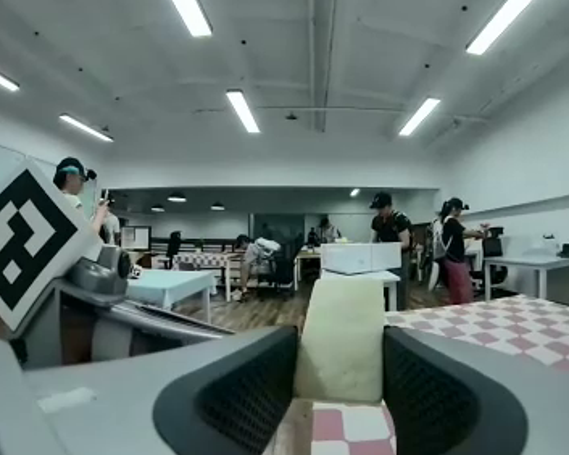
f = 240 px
Along the viewing direction, how far away is the spot at pixel [529, 289] in meters? Answer: Roughly 2.31 metres
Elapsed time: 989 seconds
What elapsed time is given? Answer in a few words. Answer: 989 seconds
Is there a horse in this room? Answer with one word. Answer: No
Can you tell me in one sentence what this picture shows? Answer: A gripper holds a pale, cream-coloured object between its dark fingers in a large white-walled room where several people are busy around tables.
At what distance from the camera does the pale cream block at [342, 336] appear in meters? Answer: Roughly 0.10 metres
quick check: the spot at pixel [263, 84] or the spot at pixel [181, 121] closer to cam? Answer: The spot at pixel [263, 84]
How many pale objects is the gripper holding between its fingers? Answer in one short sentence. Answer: It is holding one pale object.
